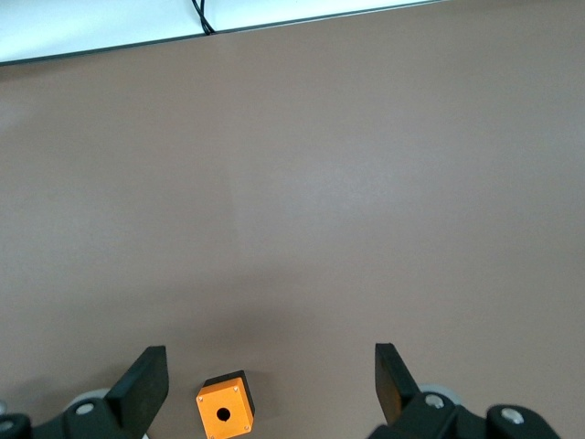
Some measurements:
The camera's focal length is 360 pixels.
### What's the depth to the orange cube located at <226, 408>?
559 millimeters

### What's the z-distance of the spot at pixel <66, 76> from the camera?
627 millimeters

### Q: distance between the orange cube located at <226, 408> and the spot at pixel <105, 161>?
469 millimeters

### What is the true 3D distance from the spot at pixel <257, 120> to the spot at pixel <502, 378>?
629 millimeters

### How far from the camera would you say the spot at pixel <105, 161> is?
626 millimeters

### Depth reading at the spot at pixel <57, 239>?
625 millimeters

